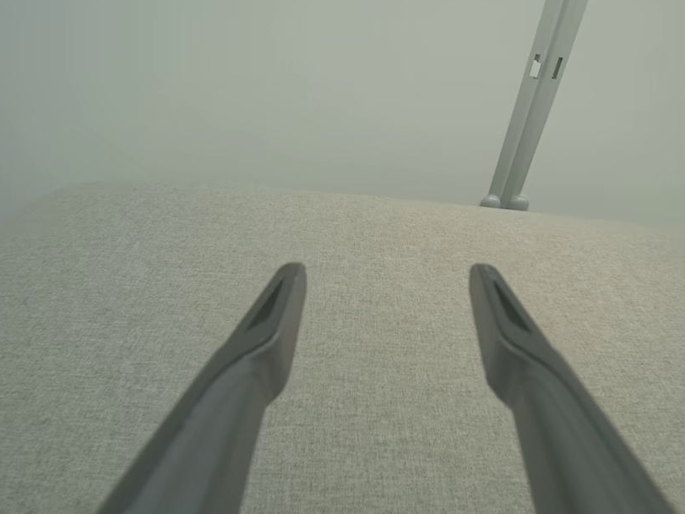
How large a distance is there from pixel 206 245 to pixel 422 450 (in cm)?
22.6

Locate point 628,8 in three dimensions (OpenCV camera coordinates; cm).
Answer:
(46.0, -40.2, 60.6)

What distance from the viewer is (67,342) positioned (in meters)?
0.25

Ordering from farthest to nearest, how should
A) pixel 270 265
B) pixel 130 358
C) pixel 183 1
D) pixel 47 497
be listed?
1. pixel 183 1
2. pixel 270 265
3. pixel 130 358
4. pixel 47 497

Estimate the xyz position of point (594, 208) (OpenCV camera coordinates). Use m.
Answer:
(0.527, -0.103, 0.814)

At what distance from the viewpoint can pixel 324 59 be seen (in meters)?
0.66

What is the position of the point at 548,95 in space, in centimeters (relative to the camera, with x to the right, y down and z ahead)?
(36.2, -28.3, 68.5)

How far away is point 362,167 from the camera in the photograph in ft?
2.48

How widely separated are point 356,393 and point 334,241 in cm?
15.6

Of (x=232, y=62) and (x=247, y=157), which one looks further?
(x=247, y=157)

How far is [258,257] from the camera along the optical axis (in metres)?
0.33

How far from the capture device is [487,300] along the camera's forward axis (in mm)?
87

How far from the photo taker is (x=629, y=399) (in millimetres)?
233

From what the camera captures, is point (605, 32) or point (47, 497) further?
point (605, 32)

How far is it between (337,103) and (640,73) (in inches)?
20.88

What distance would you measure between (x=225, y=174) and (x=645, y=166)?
0.81 meters

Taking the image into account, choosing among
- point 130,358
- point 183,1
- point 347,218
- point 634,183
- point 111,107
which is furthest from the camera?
point 634,183

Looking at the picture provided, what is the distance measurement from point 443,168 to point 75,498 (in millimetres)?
706

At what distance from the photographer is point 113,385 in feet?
0.74

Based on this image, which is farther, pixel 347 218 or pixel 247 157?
pixel 247 157

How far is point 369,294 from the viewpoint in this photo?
29.6 cm

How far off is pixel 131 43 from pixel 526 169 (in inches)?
27.85

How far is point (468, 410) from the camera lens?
0.22m
